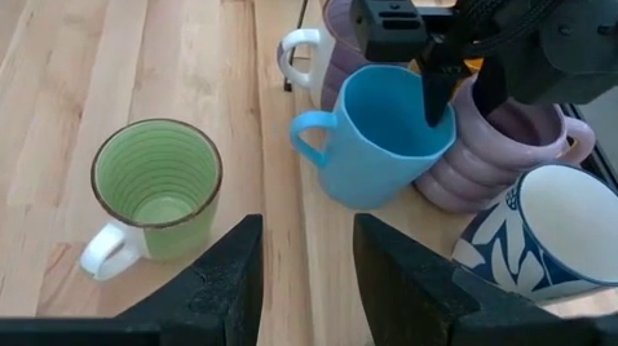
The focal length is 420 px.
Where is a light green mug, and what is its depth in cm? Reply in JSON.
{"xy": [157, 163], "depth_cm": 33.9}
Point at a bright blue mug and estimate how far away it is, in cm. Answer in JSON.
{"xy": [352, 162], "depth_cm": 31.6}
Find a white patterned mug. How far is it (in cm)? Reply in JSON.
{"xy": [554, 244], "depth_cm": 25.5}
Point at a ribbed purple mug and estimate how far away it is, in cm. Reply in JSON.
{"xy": [338, 60], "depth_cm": 34.6}
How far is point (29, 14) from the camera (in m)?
0.49
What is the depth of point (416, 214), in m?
0.38
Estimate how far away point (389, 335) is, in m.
0.08
